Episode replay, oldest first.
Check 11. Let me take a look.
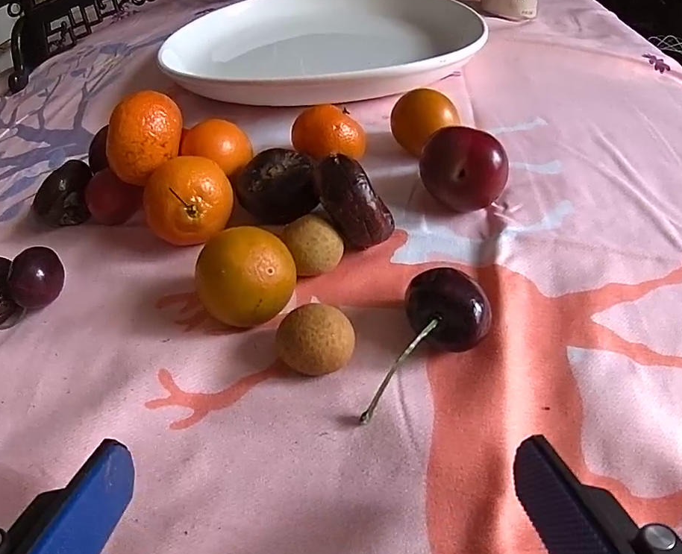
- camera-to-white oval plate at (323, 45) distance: 35.5 cm
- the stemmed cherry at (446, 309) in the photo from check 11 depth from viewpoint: 14.5 cm
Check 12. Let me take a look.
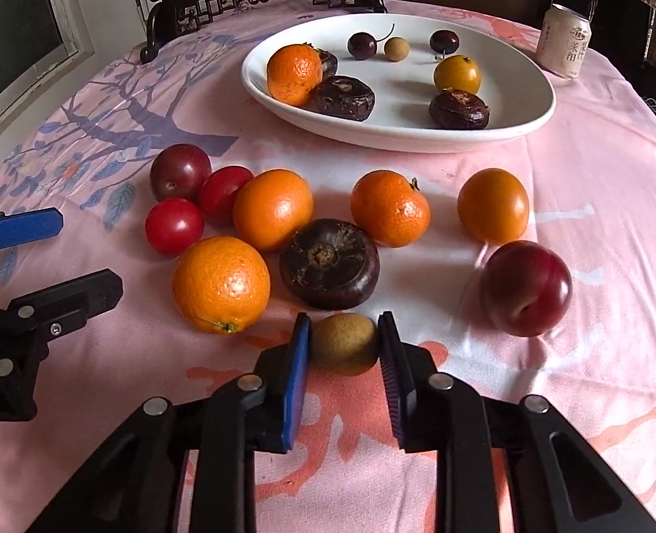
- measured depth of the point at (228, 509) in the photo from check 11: 12.4 cm
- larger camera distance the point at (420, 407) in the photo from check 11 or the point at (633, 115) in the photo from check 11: the point at (633, 115) in the photo from check 11
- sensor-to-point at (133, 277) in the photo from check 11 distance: 19.4 cm
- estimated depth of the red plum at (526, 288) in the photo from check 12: 10.1 cm
